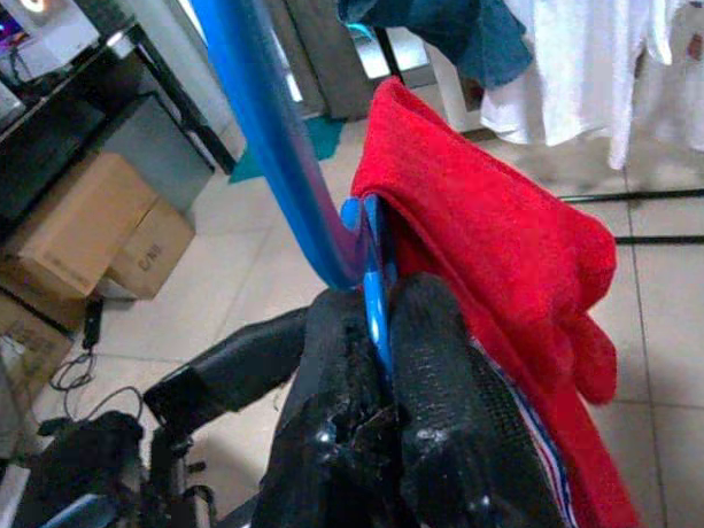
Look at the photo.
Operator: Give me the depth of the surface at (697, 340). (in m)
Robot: 0.875 meters
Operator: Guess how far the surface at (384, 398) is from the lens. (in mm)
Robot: 66 millimeters
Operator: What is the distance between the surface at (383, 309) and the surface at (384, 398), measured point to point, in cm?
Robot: 1.5 centimeters
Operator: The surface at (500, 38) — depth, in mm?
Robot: 703 millimeters
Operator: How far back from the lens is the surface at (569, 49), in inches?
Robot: 28.0 inches
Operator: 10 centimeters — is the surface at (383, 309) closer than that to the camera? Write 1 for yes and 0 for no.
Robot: 1
